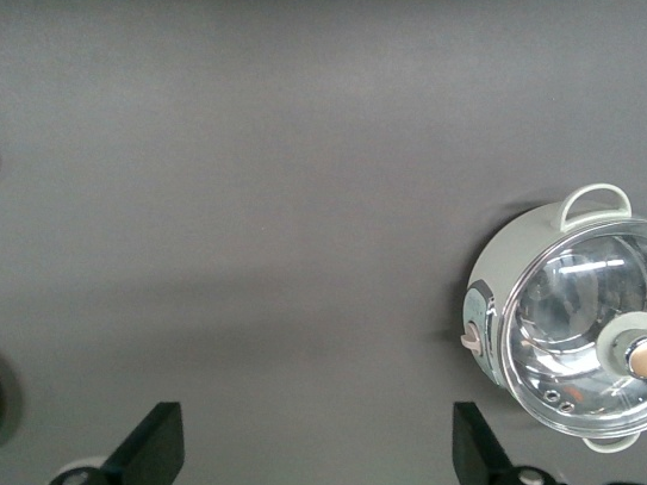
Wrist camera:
distance from camera to the spot at (231, 70) (m)? -> roughly 0.536 meters
distance from camera to the spot at (633, 248) (m)? -> roughly 0.517 meters
distance from camera to the spot at (201, 460) (m)? -> roughly 0.652 meters
distance from camera to the spot at (536, 398) (m)? -> roughly 0.470 meters
distance from camera to the spot at (551, 462) (m)? -> roughly 0.647 meters
